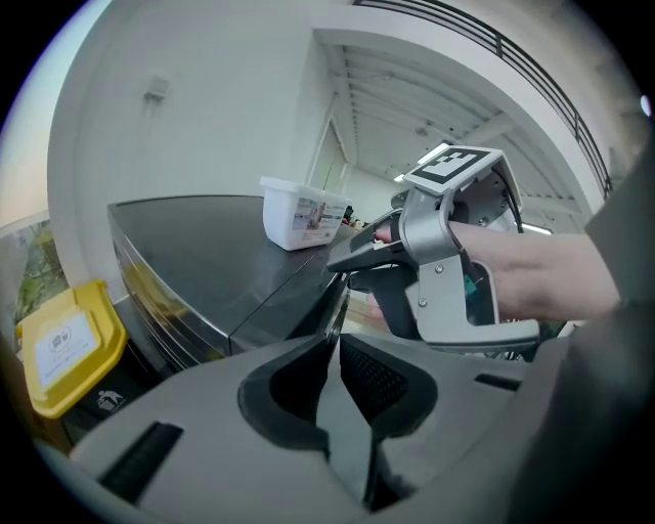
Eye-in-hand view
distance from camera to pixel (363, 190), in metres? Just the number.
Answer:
4.692
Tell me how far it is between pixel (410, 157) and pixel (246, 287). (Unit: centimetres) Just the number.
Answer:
416.8
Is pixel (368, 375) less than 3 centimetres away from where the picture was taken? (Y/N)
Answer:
N
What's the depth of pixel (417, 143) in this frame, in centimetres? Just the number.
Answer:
230.6
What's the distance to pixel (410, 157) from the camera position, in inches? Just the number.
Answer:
115.3
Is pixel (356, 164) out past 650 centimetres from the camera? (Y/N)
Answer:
N
